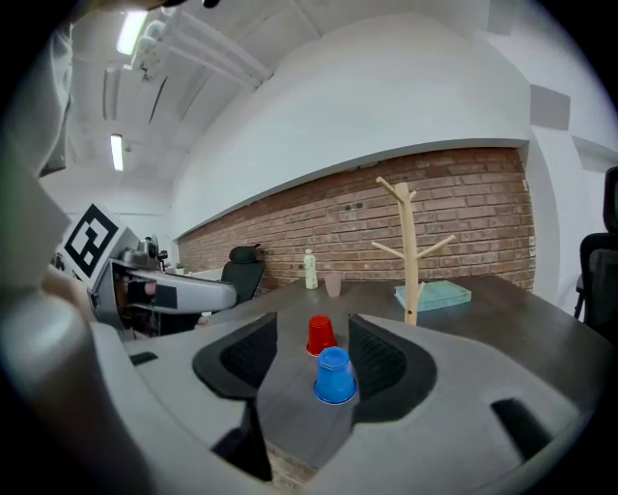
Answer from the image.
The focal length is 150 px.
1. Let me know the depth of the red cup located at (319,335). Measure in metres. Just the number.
0.289
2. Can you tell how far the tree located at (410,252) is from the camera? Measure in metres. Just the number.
0.209
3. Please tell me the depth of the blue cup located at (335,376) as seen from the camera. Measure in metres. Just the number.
0.169
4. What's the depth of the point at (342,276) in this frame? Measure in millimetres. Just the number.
887
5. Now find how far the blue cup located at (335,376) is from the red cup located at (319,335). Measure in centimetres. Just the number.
12.2
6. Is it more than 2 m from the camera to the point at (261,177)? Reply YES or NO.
NO
